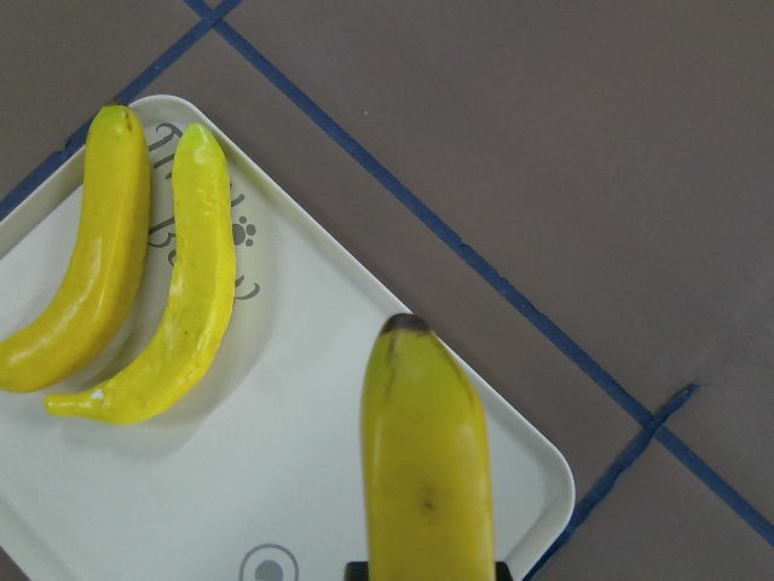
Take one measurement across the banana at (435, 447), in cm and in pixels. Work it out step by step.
Physical span ≈ 3.1 cm
Edge pixels: (362, 452), (486, 444)
Apparent span = √((486 - 362)² + (452 - 444)²) = 124 px
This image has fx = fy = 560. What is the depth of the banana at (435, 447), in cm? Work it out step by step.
Depth = focal length · physical span / apparent span = 560 · 3.1 / 124 = 14.0 cm
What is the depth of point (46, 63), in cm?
38.9
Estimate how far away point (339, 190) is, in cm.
37.6
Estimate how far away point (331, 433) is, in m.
0.349
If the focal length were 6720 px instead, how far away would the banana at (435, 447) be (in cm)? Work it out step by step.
Depth = focal length · physical span / apparent span = 6720 · 3.1 / 124 = 168.0 cm
